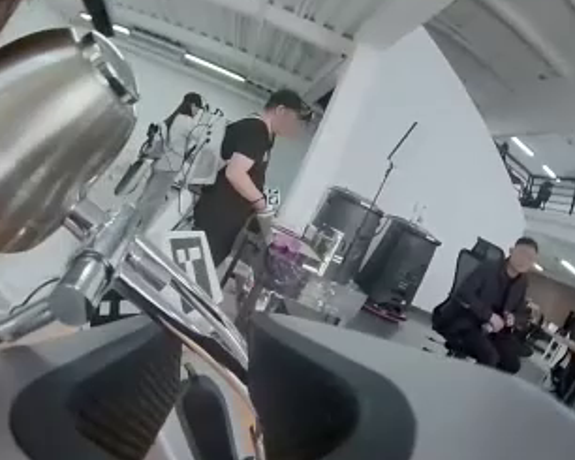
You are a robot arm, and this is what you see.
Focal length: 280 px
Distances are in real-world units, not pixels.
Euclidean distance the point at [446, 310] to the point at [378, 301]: 100 centimetres.
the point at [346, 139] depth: 259 centimetres.
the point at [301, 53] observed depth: 355 centimetres.
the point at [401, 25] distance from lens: 194 centimetres.
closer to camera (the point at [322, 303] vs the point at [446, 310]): The point at [322, 303].
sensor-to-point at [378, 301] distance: 322 centimetres.
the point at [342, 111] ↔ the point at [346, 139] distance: 27 centimetres.
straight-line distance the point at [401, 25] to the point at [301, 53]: 196 centimetres.
